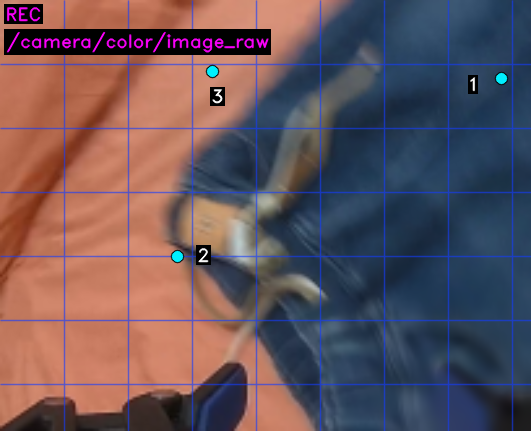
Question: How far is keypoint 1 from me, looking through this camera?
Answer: ~293 mm

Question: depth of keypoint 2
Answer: ~468 mm

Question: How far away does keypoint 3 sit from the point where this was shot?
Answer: ~587 mm

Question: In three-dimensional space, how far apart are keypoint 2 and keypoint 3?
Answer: ~251 mm

